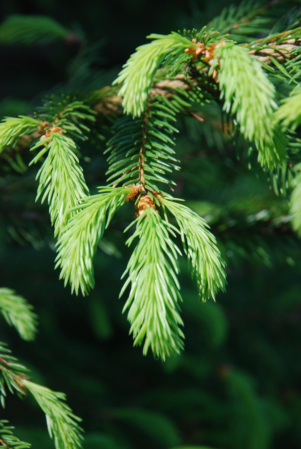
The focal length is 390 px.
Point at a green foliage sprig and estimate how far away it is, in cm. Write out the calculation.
Pixel: (153, 287)
Edge pixels: (149, 207), (160, 357)
Span in the image = √((160 − 149)² + (357 − 207)²) = 150 px
Actual span ≈ 6.2 cm
Depth = focal length × actual span / span in the image = 390 × 6.2 / 150 = 16.1 cm
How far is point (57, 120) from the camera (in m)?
0.208
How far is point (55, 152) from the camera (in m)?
0.181
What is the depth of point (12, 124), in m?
0.187
